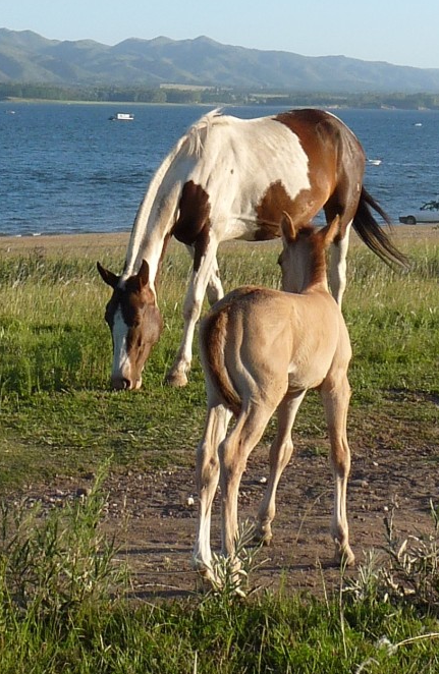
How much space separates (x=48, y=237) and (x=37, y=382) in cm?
4784

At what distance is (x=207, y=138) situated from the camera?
18203 millimetres

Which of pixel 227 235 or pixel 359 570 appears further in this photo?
pixel 227 235

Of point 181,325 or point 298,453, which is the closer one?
point 298,453

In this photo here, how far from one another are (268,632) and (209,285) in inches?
444

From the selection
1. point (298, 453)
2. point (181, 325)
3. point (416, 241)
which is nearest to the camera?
point (298, 453)

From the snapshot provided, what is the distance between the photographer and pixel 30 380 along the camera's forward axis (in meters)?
16.6

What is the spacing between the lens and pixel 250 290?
984 centimetres

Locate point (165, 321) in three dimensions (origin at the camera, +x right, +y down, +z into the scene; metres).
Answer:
(-0.51, -0.15, 20.86)

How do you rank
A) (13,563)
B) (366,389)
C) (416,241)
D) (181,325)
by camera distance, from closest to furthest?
1. (13,563)
2. (366,389)
3. (181,325)
4. (416,241)

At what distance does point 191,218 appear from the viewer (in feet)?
58.5

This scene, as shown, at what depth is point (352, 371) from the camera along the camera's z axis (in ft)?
58.8

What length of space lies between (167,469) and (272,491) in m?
2.79

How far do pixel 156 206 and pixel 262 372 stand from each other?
793cm

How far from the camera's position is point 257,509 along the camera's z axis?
40.3 ft

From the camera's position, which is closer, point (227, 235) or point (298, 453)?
point (298, 453)

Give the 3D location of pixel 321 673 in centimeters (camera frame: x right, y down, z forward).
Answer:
(36, 120, 791)

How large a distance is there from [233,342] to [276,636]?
1619mm

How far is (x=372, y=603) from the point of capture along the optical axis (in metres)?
8.89

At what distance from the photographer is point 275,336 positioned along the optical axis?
31.6 feet

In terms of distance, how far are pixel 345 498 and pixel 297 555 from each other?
91cm

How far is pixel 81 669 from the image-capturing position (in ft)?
26.3

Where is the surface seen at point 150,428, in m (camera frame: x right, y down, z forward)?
(-0.47, 0.62, 15.23)
